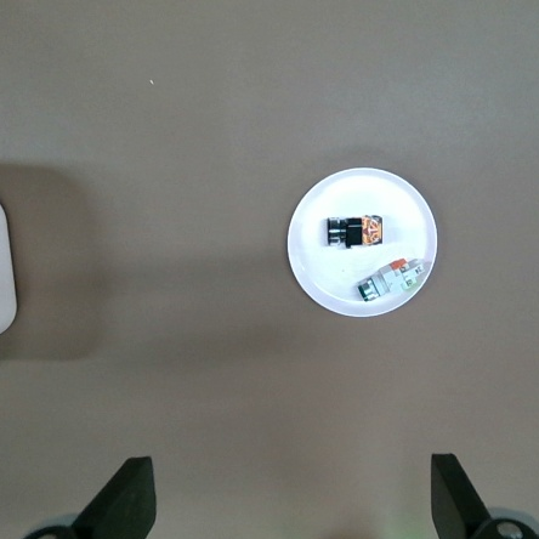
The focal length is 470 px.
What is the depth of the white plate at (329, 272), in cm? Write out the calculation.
Physical size ~ 18.5 cm
Opposite edges: (362, 168), (362, 316)
Size in pixels = 316 - 168 = 148 px
Distance = focal length * physical size / size in pixels = 470 * 18.5 / 148 = 58.8 cm
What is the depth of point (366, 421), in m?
0.658
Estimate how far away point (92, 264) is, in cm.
61.0
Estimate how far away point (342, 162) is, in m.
0.576
